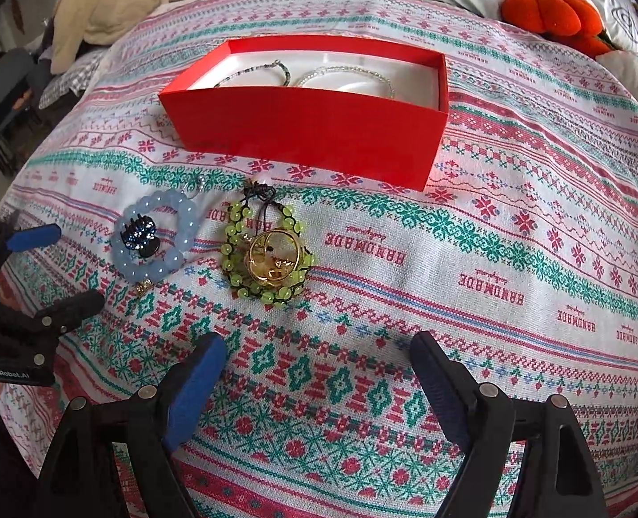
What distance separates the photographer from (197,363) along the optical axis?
0.278 ft

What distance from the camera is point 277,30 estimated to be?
276 mm

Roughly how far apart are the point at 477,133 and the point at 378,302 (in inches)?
6.40

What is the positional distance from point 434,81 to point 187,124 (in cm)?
16.9

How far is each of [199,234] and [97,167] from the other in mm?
148

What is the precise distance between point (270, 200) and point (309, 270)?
1.73 inches

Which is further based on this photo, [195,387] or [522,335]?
[522,335]

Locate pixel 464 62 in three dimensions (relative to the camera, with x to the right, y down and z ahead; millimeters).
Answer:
(172, -234, 227)

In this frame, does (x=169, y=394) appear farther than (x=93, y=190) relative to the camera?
No

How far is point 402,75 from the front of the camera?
149 millimetres

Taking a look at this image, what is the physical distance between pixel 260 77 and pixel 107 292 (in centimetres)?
18.3

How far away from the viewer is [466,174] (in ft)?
0.509

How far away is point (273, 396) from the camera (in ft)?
0.325

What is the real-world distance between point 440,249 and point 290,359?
0.089 meters

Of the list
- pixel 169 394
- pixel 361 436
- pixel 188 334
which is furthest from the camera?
pixel 188 334

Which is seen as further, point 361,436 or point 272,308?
point 272,308

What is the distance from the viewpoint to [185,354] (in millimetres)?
112

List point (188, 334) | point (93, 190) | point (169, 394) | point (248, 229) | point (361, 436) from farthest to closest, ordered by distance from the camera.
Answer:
point (93, 190), point (248, 229), point (188, 334), point (361, 436), point (169, 394)

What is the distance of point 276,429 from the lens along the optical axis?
8.8cm

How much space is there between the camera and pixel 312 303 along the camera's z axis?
0.124 metres

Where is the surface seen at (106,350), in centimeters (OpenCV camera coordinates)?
(-11.7, 5.0, 11.0)

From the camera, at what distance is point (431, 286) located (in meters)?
0.122

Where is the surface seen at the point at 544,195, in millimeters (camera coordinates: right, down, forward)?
(159, -46, 140)
